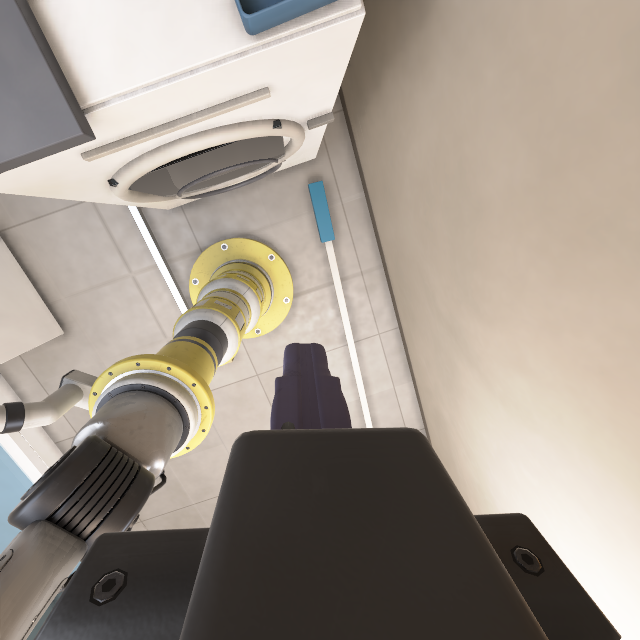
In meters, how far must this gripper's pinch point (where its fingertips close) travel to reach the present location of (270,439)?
0.12

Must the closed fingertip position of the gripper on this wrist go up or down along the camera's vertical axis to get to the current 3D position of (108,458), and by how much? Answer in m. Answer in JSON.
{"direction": "down", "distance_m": 0.121}

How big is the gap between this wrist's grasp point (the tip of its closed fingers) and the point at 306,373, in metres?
0.04

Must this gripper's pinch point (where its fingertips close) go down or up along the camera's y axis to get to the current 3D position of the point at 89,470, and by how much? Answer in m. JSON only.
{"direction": "down", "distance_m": 0.123}

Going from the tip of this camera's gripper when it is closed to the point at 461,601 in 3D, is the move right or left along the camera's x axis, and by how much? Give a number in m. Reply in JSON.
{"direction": "right", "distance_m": 0.021}

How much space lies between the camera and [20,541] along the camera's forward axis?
9.59 inches

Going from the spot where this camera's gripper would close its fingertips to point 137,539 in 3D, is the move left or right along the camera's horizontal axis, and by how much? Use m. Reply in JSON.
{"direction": "left", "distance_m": 0.023}

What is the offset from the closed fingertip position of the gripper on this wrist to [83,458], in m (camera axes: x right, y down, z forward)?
(-0.218, 0.112, 0.122)

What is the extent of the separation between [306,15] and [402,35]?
1.108 ft

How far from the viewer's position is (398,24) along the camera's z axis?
0.57 meters

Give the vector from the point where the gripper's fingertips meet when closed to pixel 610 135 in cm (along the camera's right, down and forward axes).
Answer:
(28.0, -19.3, 11.4)

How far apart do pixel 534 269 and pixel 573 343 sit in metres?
0.11

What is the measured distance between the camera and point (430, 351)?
3.431 ft

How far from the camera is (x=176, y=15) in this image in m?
0.33

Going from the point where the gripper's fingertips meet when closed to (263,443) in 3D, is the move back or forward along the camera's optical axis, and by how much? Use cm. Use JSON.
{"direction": "back", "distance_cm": 12.3}

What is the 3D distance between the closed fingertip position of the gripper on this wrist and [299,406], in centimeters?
6.1

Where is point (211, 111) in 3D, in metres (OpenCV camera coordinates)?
(-0.162, -0.311, 0.449)

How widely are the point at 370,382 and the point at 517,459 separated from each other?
81.7cm

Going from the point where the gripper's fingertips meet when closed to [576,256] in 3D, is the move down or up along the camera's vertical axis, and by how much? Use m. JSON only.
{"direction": "up", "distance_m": 0.096}

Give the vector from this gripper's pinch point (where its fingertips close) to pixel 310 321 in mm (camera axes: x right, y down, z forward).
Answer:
(-34, -14, 1182)
